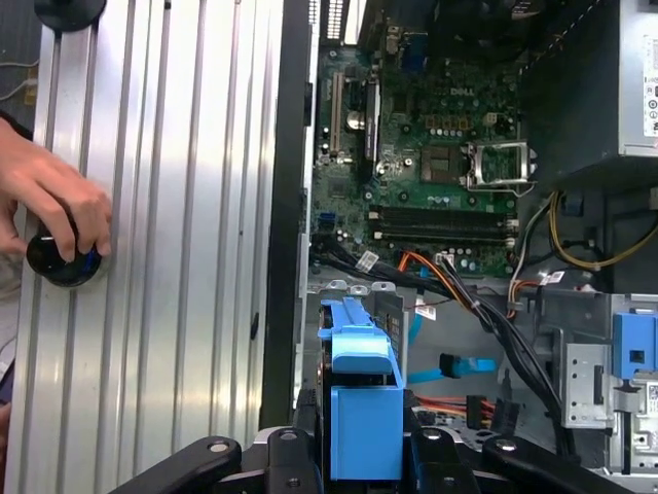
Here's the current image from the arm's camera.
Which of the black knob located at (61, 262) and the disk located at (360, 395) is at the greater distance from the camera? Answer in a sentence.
Comparing the disk located at (360, 395) and the black knob located at (61, 262), the more distant object is the black knob.

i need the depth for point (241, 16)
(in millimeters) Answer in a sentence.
The estimated depth of point (241, 16) from the camera is 465 millimeters.

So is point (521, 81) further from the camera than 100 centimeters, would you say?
No.

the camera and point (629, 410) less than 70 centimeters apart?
Yes.

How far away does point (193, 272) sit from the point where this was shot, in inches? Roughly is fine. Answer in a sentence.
Along the camera's viewing axis, point (193, 272) is 18 inches out.

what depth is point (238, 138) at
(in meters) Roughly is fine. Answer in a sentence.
The estimated depth of point (238, 138) from the camera is 0.46 meters.

